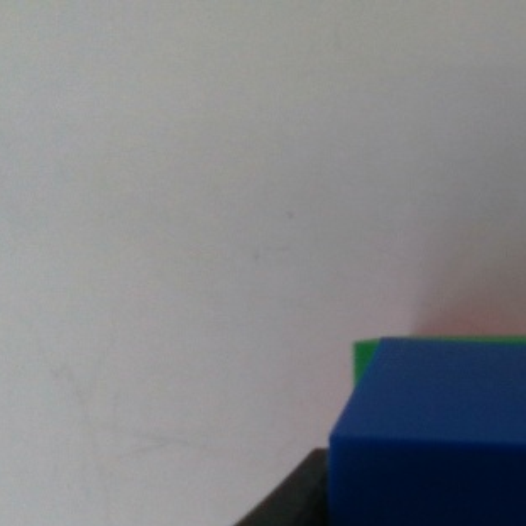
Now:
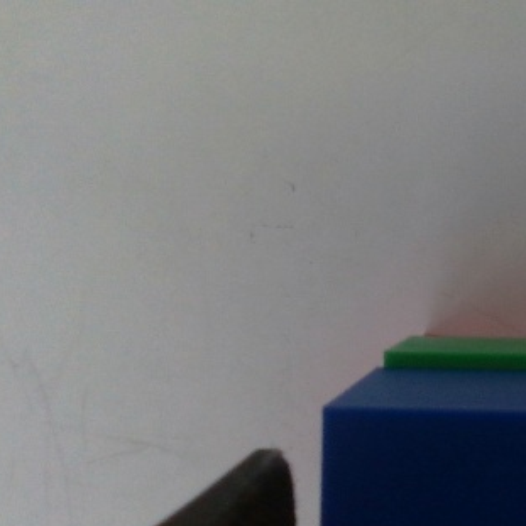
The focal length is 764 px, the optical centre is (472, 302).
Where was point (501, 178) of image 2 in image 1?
[471, 201]
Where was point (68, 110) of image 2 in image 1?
[99, 155]
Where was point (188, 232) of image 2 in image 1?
[202, 256]
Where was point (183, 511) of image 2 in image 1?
on the gripper
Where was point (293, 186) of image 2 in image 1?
[291, 214]
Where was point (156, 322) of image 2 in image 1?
[176, 334]
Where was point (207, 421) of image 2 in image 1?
[221, 419]
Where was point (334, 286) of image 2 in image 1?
[328, 299]
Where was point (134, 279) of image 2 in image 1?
[157, 298]
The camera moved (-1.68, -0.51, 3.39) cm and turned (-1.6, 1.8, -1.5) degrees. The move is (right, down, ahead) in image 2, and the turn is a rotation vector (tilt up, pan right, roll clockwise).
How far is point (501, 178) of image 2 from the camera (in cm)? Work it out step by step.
In image 1: (471, 201)
Lens distortion: small
With the camera's turn undone = (471, 201) rotated by (1.6, -1.8, 1.5) degrees = (450, 179)
Parallax in x = 450 − 501 = -51 px
Pixels from centre = 450 − 472 = -22 px
Depth = (focal length × move right − pixels from centre × move ahead) / parallax = (764 × (-1.68) − (-22) × 3.39) / (-51) = (-1283.52 − (-74.58)) / (-51) = -1208.94 / (-51) = 23.7 cm
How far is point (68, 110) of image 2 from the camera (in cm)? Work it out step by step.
In image 1: (99, 155)
Lens distortion: small
With the camera's turn undone = (99, 155) rotated by (1.6, -1.8, 1.5) degrees = (71, 120)
Parallax in y = 120 − 110 = 10 px
Pixels from centre = 120 − 302 = -182 px
Depth = (focal length × move down − pixels from centre × move ahead) / parallax = (764 × (-0.51) − (-182) × 3.39) / 10 = (-389.64 − (-616.98)) / 10 = 227.34 / 10 = 22.7 cm
